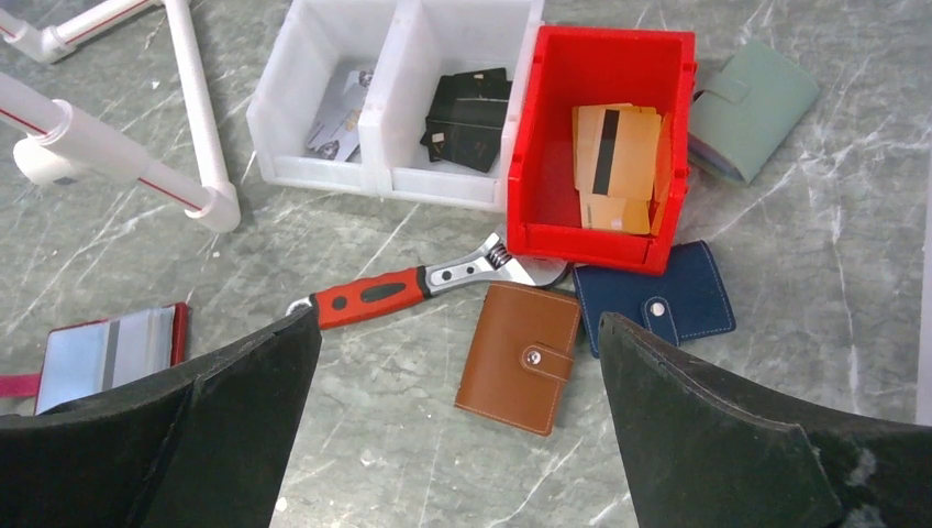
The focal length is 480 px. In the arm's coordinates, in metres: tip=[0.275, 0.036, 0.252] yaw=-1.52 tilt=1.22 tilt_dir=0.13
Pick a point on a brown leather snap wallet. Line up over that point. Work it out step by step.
Brown leather snap wallet: pixel (519, 358)
Going straight down, the gripper lands at: (529, 386)
Offset right in the picture ≈ -0.006 m
Offset up in the picture ≈ 0.020 m
Picture right, in the arm's axes = (cos(yaw), sin(yaw)) = (cos(-1.52), sin(-1.52)) = (0.051, -0.999)
Picture up, in the arm's axes = (-sin(yaw), cos(yaw)) = (0.999, 0.051)
Move = offset right × picture right + offset up × picture up = -0.006 × (0.051, -0.999) + 0.020 × (0.999, 0.051) = (0.020, 0.007) m
Goal = tip + move = (0.275, 0.036) + (0.020, 0.007) = (0.295, 0.043) m
Distance to move = √(0.020² + 0.007²) = 0.021 m
Lined up already (within 0.02 m)? 0.021 ≥ 0.02, so no
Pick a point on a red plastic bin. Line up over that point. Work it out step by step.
Red plastic bin: pixel (594, 244)
Going straight down, the gripper lands at: (529, 386)
Offset right in the picture ≈ 0.054 m
Offset up in the picture ≈ 0.101 m
Picture right, in the arm's axes = (cos(yaw), sin(yaw)) = (cos(-1.52), sin(-1.52)) = (0.051, -0.999)
Picture up, in the arm's axes = (-sin(yaw), cos(yaw)) = (0.999, 0.051)
Move = offset right × picture right + offset up × picture up = 0.054 × (0.051, -0.999) + 0.101 × (0.999, 0.051) = (0.104, -0.049) m
Goal = tip + move = (0.275, 0.036) + (0.104, -0.049) = (0.379, -0.013) m
Distance to move = √(0.104² + (-0.049)²) = 0.115 m
Lined up already (within 0.02 m)? 0.115 ≥ 0.02, so no
